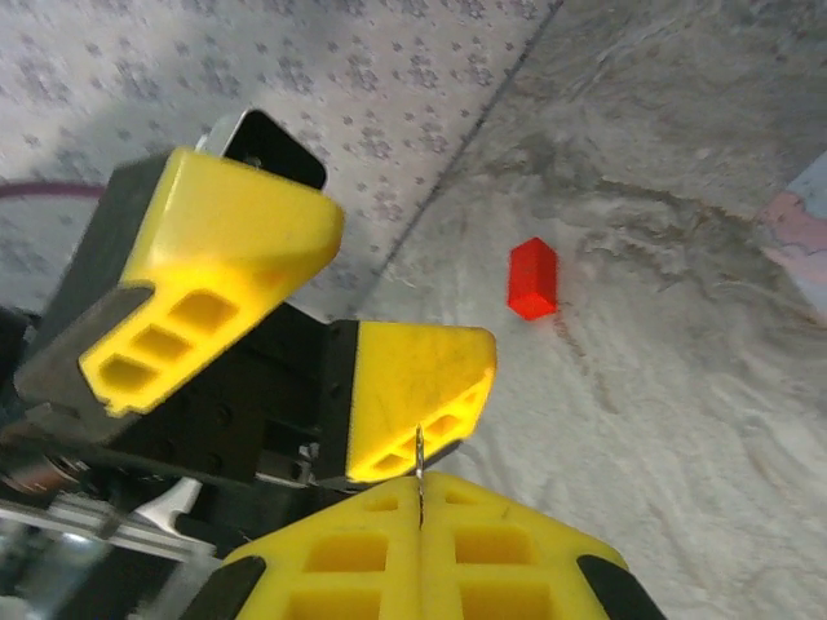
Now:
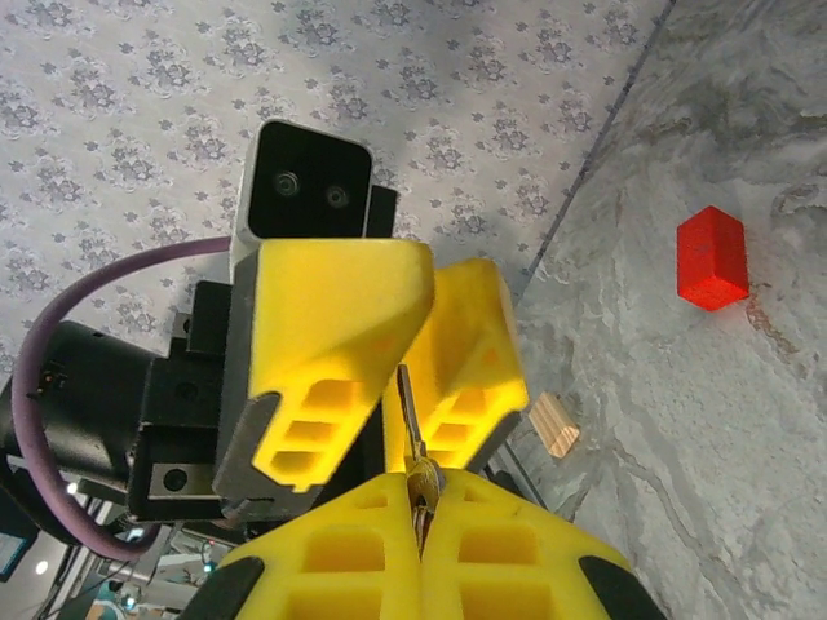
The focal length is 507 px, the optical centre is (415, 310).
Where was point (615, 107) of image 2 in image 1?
[468, 138]
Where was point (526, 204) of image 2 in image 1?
[382, 210]
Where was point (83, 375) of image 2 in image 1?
out of view
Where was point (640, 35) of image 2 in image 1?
[494, 81]
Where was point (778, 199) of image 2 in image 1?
[582, 239]
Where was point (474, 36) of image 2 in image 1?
[353, 44]
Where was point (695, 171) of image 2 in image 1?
[527, 206]
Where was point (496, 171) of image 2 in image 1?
[359, 174]
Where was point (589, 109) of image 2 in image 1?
[447, 134]
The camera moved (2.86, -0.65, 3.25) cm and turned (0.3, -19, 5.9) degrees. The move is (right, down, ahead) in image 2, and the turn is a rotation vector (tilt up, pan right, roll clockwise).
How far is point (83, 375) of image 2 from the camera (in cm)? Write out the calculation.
Match in image 1: out of view, so can't triangulate
Depth by eye: about 19.1 cm
